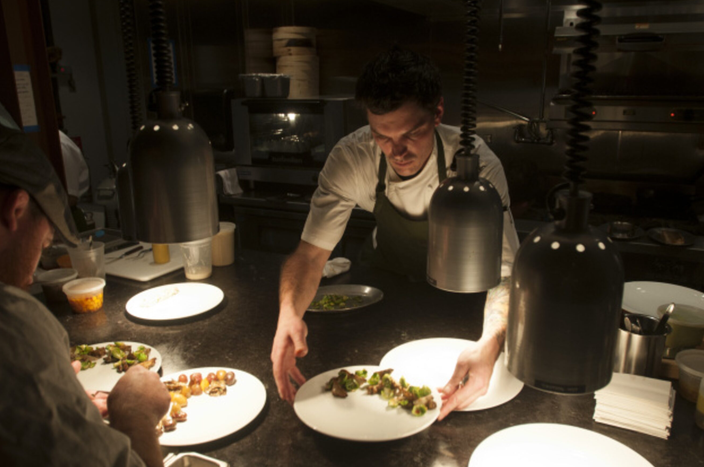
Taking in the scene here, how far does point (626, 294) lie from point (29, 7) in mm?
3274

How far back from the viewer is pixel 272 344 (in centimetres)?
182

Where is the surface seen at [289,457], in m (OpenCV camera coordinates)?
(-0.15, 0.53, 1.27)

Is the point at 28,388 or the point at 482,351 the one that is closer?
the point at 28,388

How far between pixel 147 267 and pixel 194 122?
151 cm

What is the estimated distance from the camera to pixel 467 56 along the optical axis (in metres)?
1.03

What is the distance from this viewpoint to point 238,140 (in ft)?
14.4

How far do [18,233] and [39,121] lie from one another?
2387mm

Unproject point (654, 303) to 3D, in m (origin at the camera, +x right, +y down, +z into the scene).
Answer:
(1.17, 0.27, 2.05)

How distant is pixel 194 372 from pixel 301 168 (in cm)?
272

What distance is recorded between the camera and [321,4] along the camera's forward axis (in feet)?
15.6

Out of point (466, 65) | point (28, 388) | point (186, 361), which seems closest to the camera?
point (28, 388)

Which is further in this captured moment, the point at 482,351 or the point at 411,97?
the point at 411,97

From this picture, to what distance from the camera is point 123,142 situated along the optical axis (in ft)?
19.5

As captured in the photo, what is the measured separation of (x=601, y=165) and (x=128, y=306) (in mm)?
3322

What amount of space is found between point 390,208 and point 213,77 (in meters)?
3.56

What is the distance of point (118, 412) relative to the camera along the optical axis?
123 centimetres

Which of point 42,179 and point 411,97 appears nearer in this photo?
point 42,179

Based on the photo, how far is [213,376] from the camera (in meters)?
1.56

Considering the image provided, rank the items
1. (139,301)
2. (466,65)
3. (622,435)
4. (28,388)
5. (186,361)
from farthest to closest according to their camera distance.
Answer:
(139,301)
(186,361)
(622,435)
(466,65)
(28,388)

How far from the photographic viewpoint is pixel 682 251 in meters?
3.07

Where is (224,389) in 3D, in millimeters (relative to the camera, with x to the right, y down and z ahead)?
(-356, 434, 1501)

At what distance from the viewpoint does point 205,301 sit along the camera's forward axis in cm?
214
